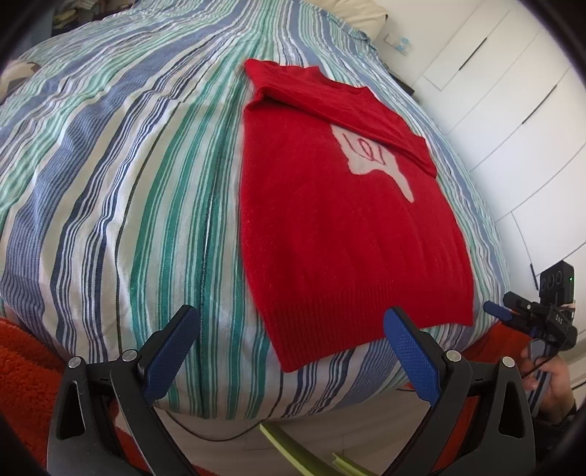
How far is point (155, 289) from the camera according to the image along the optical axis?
12.6 centimetres

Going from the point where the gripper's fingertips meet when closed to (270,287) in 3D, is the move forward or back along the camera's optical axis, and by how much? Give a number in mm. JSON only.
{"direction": "forward", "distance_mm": 23}

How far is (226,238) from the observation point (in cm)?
15.8

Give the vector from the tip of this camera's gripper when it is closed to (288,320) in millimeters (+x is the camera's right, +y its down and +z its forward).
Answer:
(0, 18, 19)

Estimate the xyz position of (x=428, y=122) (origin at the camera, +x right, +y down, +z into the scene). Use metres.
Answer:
(0.503, -0.439, 0.617)

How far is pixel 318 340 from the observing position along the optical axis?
0.153 meters

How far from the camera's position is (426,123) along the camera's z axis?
56.6 centimetres

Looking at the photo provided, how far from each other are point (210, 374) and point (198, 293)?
5.6 centimetres

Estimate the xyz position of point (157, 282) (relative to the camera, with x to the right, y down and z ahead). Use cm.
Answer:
(-8.6, 2.5, 12.8)

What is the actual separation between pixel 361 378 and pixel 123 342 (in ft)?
0.651

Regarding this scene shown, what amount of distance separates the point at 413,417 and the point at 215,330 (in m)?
0.981

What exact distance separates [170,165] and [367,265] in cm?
18.8

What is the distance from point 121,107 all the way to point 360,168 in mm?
294

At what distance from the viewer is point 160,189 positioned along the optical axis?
15.1 cm

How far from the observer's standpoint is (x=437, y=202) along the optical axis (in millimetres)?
308

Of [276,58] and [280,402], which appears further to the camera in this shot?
[276,58]

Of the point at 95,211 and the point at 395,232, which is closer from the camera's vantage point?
the point at 95,211

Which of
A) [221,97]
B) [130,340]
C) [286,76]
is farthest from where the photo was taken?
[286,76]

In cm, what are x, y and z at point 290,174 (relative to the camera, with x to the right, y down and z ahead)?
(0.1, -6.4, 20.2)

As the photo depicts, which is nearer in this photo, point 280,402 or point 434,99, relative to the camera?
point 280,402

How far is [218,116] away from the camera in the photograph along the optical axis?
0.213 metres

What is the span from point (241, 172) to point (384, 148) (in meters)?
0.250

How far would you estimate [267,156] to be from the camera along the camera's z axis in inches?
8.04

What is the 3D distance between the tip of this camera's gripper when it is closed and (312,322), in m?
0.035

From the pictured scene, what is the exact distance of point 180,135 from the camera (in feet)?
0.591

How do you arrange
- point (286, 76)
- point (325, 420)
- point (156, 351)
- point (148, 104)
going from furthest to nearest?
point (325, 420)
point (286, 76)
point (148, 104)
point (156, 351)

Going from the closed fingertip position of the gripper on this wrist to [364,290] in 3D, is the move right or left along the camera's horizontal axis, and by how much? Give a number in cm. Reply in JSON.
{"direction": "right", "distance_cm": 6.2}
